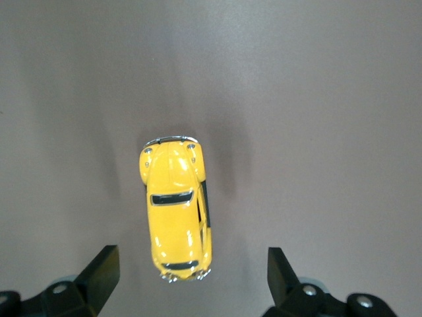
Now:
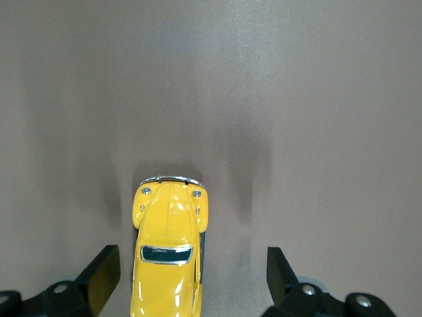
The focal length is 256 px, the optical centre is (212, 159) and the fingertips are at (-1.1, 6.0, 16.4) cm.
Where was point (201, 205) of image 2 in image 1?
[196, 156]
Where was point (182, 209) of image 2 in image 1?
[180, 160]
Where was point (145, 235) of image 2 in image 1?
[152, 186]
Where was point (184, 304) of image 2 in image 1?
[195, 240]
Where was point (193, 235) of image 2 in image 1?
[192, 180]
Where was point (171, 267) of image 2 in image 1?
[177, 207]
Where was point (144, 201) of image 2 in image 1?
[148, 158]
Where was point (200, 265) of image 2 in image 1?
[204, 209]
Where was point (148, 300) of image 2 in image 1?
[165, 242]
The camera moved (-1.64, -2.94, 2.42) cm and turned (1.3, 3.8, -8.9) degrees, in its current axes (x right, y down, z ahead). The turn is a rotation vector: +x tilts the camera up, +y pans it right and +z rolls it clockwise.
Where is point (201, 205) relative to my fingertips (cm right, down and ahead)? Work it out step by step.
Match in image 1: (196, 156)
Lens distortion: small
Corrected for the turn = (196, 156) rotated by (-1.3, -3.8, 8.9) degrees = (179, 158)
Parallax in y = 158 - 205 = -47 px
Pixels from centre = 158 - 159 = -1 px
Depth = (focal length * move down - pixels from centre * move ahead) / parallax = (256 * (-2.94) - (-1) * 2.42) / (-47) = (-752.64 - (-2.42)) / (-47) = -750.22 / (-47) = 16.0 cm
Right of the camera = (x - centre x) * depth / focal length = (201 - 212) * 16.0 / 256 = -0.7 cm
Down from the camera = (y - centre y) * depth / focal length = (205 - 159) * 16.0 / 256 = 2.9 cm
From the fingertips = (right, down, depth) - fingertips = (-0.7, 2.9, 16.0) - (-1.1, 6.0, 16.4) = (0.4, -3.1, -0.4) cm
Between the fingers? no
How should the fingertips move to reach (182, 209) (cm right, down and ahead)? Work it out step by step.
Match in image 1: (180, 160)
Lens distortion: small
Corrected for the turn = (180, 160) rotated by (-1.3, -3.8, 8.9) degrees = (162, 159)
Parallax in y = 159 - 209 = -50 px
Pixels from centre = 159 - 159 = 0 px
Depth = (focal length * move down - pixels from centre * move ahead) / parallax = (256 * (-2.94) - 0 * 2.42) / (-50) = (-752.64 - 0) / (-50) = -752.64 / (-50) = 15.1 cm
Right of the camera = (x - centre x) * depth / focal length = (182 - 212) * 15.1 / 256 = -1.8 cm
Down from the camera = (y - centre y) * depth / focal length = (209 - 159) * 15.1 / 256 = 2.9 cm
From the fingertips = (right, down, depth) - fingertips = (-1.8, 2.9, 15.1) - (-1.1, 6.0, 16.4) = (-0.7, -3.1, -1.3) cm
Between the fingers? no
